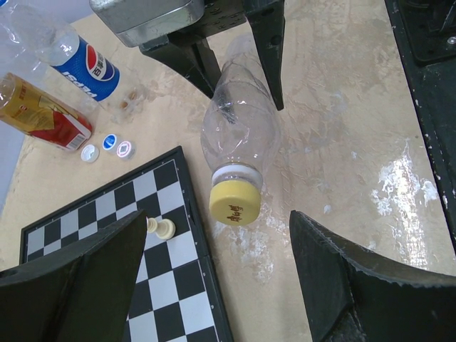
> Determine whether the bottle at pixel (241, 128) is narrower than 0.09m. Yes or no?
Yes
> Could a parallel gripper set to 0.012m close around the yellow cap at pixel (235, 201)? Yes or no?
No
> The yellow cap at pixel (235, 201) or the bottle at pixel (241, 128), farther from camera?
It's the bottle.
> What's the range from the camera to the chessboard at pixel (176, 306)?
0.313m, roughly.
